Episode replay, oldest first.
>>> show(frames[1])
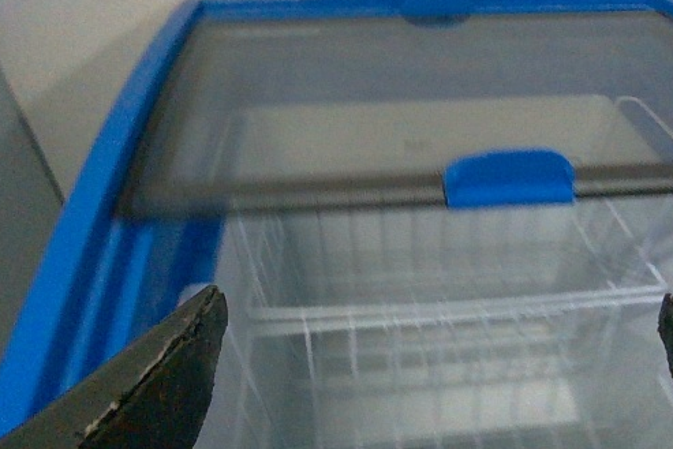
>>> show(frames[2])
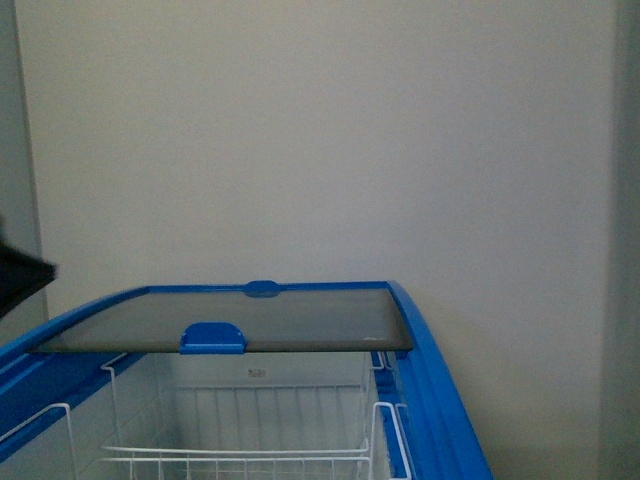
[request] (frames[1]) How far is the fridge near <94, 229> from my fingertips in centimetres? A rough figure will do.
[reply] 27 cm
